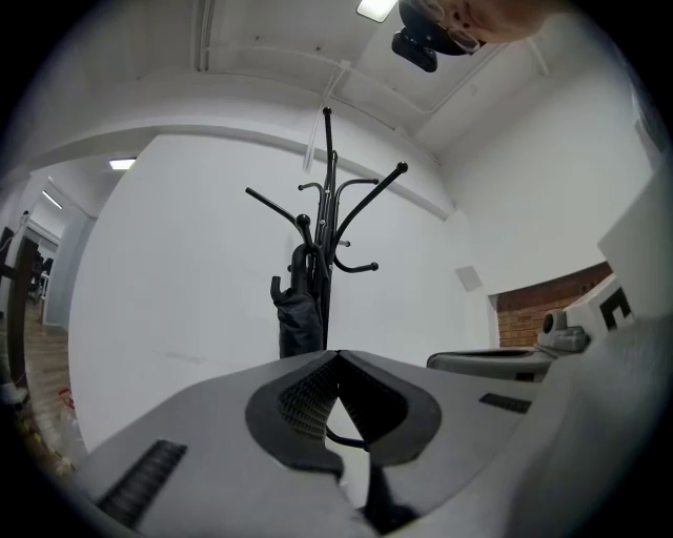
I need to know which is nearer the camera, the surface at (270, 301) or the surface at (380, 139).
Answer: surface at (270, 301)
depth from camera for the surface at (243, 136)
In inches, please. Leave out the unit.
Answer: 27.2
Tell me how far into the scene the surface at (409, 343) sits, measured from the camera. In inches, please. Leave out the unit.
Answer: 29.2
Distance, the surface at (394, 313) to the surface at (243, 136) in inches? Leave out the unit.
Answer: 52.0
From this vantage point, how far off is the surface at (394, 313) in inches? Leave out the unit.
Answer: 29.8
whats closer to the camera the surface at (249, 197) or the surface at (319, 230)
Answer: surface at (319, 230)
